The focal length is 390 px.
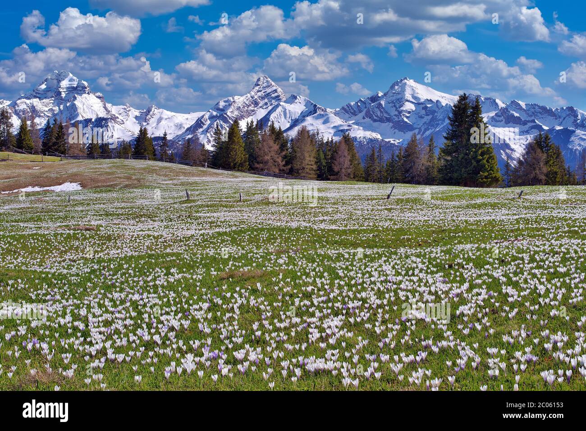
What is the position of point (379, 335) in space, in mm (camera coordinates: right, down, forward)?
(1673, 2324, 7539)

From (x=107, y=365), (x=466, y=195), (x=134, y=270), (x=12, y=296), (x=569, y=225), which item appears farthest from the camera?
(x=466, y=195)

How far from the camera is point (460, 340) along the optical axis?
272 inches

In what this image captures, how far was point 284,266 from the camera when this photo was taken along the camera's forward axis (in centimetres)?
1417

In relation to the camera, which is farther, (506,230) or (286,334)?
(506,230)

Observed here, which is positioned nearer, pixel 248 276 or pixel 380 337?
pixel 380 337

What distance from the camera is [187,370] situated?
6.04 metres

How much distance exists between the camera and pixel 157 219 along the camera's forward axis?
35562 millimetres

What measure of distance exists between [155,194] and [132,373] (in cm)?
5951

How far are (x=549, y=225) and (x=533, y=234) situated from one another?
12.4 ft

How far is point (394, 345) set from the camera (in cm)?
688

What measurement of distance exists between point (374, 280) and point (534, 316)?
14.8 ft

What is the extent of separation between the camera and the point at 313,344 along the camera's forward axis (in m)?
7.23

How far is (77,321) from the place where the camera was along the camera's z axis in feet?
30.0

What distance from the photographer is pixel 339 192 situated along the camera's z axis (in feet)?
196

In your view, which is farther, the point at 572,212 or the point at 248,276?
the point at 572,212

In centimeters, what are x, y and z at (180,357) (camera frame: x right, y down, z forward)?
(-201, 253, 691)

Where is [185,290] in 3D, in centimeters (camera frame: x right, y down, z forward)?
(-329, 229, 1189)

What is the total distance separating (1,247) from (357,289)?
2216 centimetres

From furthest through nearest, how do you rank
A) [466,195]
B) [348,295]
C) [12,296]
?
[466,195] > [12,296] > [348,295]

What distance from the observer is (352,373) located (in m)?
5.71
